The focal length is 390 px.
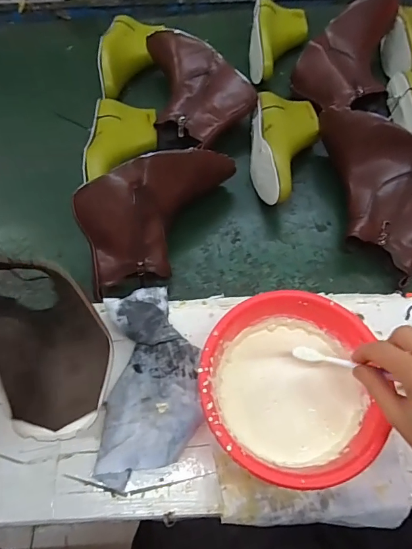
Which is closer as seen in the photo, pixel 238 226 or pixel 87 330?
pixel 87 330

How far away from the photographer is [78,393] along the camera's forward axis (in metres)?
0.36

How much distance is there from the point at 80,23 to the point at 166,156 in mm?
555

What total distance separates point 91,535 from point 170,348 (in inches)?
35.10

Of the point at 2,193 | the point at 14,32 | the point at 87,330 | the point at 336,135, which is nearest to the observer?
the point at 87,330

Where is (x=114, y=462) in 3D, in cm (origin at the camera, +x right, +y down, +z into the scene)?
(-10.0, 20.4, 42.8)

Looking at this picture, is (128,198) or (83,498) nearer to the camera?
(83,498)

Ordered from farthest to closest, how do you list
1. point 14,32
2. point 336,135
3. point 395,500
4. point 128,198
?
point 14,32, point 336,135, point 128,198, point 395,500

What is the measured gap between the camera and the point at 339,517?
412mm

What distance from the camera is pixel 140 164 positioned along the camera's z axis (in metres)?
0.52

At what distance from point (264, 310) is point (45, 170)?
45.4cm

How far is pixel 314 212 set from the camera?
622mm

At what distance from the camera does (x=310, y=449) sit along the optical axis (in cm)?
42.4

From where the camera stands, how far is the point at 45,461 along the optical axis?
17.26 inches

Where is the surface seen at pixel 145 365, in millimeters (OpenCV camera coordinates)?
(-71, 107, 460)

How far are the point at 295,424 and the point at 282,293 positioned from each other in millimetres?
146

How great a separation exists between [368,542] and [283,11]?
901 mm

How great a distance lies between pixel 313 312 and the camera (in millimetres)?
447

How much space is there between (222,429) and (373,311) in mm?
255

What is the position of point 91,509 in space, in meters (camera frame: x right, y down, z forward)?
(-0.121, 0.248, 0.416)

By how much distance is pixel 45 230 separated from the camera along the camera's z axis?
0.63m

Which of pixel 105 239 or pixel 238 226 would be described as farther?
pixel 238 226

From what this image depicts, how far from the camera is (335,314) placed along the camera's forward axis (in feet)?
1.43
